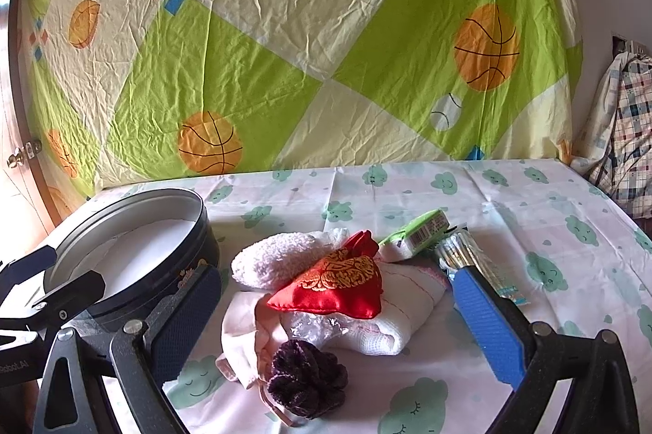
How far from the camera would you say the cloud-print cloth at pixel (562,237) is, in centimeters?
~27.3 centimeters
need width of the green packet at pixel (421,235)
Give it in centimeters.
~3.0 centimeters
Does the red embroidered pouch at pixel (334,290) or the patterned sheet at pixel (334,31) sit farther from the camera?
the patterned sheet
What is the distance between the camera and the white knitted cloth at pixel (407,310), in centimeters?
~20.3 centimeters
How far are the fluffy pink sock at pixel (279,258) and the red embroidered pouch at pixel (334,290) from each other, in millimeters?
~52 millimeters
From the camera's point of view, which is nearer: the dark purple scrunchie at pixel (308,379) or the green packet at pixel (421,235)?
the dark purple scrunchie
